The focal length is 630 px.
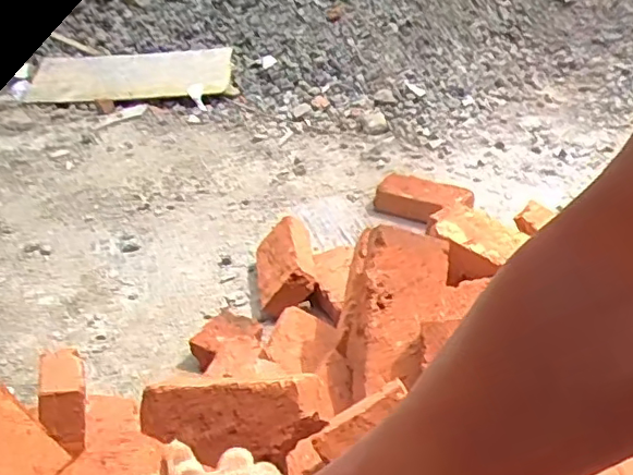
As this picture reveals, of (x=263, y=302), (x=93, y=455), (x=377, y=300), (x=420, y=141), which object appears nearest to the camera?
(x=93, y=455)

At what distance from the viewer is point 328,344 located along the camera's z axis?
3.016 ft

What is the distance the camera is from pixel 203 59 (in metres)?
1.573

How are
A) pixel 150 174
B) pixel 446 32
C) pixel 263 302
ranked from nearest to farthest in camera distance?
pixel 263 302, pixel 150 174, pixel 446 32

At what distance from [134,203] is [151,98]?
0.353 metres

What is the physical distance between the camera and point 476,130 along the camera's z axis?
1702mm

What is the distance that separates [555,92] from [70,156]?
4.713 feet

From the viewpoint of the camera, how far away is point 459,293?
854mm

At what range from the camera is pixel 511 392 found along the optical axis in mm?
277

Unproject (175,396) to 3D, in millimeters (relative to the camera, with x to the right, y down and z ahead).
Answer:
(-129, 146, 578)

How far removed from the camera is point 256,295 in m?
1.064

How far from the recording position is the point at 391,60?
178.6cm

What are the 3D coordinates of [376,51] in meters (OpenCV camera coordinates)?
(0.168, -0.520, 1.763)

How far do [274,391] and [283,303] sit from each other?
0.495 meters

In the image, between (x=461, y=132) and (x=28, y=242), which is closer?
(x=28, y=242)

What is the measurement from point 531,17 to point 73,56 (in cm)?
156.0

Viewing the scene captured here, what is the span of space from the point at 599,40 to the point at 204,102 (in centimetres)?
143.7

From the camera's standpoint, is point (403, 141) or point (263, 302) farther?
point (403, 141)

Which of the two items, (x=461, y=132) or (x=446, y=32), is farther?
(x=446, y=32)

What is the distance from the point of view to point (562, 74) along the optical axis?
6.764ft

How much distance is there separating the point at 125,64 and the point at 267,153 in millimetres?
405

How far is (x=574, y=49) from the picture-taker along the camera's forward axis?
2141 mm

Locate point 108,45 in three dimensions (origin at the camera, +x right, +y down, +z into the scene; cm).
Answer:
(-49.7, -45.9, 150.5)
